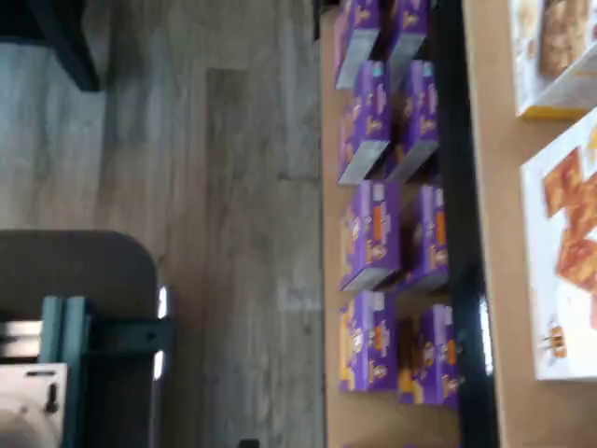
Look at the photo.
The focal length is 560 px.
I want the one farther from the camera, the spot at (250, 123) or the cracker box seen at (568, 242).

The spot at (250, 123)

What is the depth value of the spot at (186, 275)? [cm]

Approx. 105.6 centimetres

Please tell me the depth of the spot at (130, 402) as seen from the camera. [cm]

Approx. 67.2 centimetres

